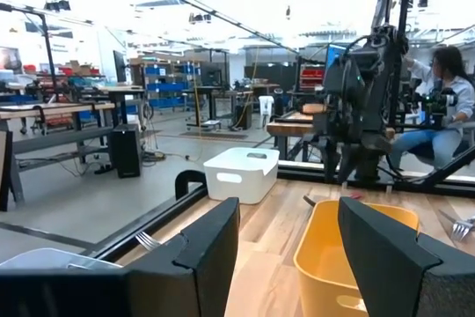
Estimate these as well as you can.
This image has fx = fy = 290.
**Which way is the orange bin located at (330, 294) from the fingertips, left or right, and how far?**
Right by 5.0 centimetres

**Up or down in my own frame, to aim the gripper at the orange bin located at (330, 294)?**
Down

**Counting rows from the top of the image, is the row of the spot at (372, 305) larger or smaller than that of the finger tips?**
Larger

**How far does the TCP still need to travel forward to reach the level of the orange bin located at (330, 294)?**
About 11.2 centimetres

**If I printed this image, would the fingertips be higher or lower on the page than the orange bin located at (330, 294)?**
Higher

